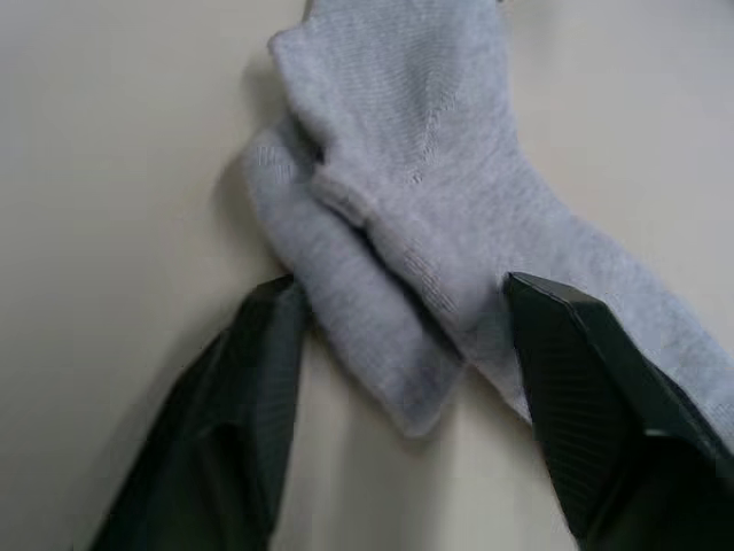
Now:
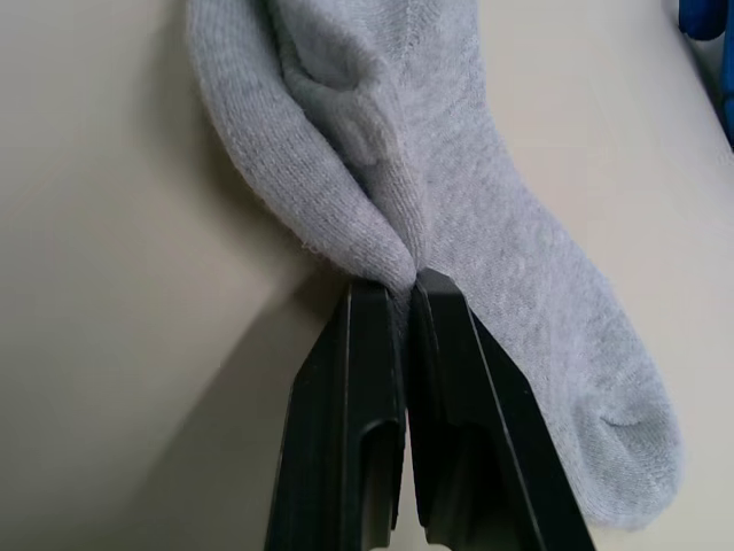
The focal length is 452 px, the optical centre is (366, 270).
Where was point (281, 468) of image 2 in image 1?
on the gripper
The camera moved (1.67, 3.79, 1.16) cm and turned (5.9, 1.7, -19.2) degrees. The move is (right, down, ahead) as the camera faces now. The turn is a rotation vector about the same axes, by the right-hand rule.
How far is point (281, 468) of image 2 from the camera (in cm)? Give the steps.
In image 1: it moves with the camera, so can't triangulate
Depth by eye ~ 5.6 cm
